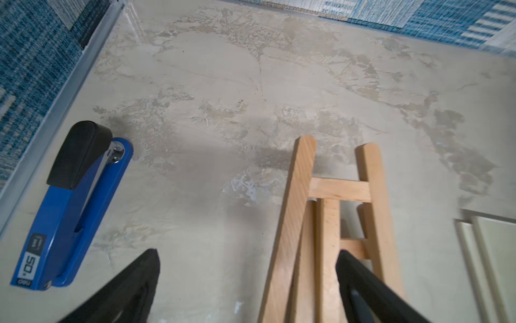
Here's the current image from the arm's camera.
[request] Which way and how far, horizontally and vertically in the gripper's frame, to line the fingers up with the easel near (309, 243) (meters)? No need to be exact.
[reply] Right: 0.06 meters, down: 0.07 meters.
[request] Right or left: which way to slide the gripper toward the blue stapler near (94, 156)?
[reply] Left.
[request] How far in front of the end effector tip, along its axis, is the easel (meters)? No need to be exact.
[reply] 0.07 meters.
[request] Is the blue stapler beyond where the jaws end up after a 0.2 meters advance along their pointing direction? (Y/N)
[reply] N.
